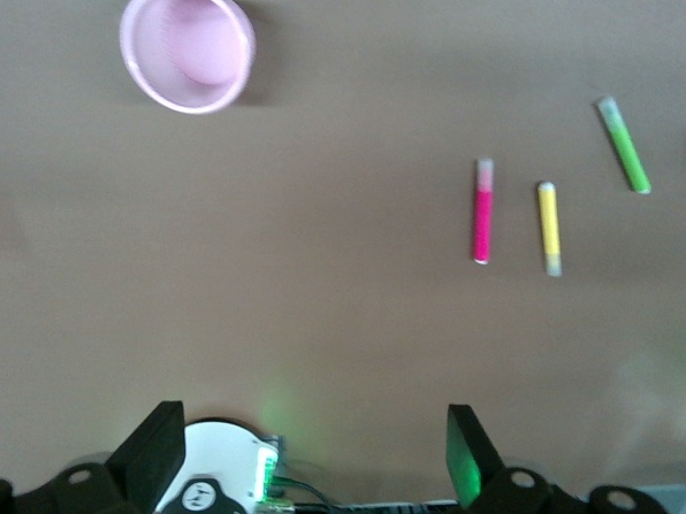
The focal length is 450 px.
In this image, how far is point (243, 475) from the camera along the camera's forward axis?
0.626m

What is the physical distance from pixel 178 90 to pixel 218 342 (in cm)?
32.8

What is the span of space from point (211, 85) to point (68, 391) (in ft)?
1.535

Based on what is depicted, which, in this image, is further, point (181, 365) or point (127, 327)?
point (181, 365)

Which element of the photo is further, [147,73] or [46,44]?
[46,44]

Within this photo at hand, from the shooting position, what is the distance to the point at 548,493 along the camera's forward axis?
0.326 feet

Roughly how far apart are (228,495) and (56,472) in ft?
1.013

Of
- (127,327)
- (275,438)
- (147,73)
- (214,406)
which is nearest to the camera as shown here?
(147,73)

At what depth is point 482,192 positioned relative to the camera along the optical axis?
1.655ft

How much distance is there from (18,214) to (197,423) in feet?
1.190

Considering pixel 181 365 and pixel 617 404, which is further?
pixel 617 404

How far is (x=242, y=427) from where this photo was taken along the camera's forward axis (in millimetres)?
664

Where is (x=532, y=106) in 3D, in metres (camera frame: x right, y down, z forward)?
(0.200, -0.159, 0.470)

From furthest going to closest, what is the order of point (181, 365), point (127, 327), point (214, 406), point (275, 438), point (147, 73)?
point (275, 438) → point (214, 406) → point (181, 365) → point (127, 327) → point (147, 73)

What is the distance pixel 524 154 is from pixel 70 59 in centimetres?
46.6

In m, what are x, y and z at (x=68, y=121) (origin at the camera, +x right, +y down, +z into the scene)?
(-0.269, -0.133, 0.436)

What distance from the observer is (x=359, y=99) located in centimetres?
45.0

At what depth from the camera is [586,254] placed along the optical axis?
57.2 centimetres

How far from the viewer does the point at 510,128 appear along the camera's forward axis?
1.573 ft

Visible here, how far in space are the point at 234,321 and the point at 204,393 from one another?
5.48 inches

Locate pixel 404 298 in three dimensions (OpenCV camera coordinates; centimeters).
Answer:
(8.0, 5.4, 57.9)

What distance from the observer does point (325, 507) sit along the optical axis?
79.8 centimetres

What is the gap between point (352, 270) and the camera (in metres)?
0.551
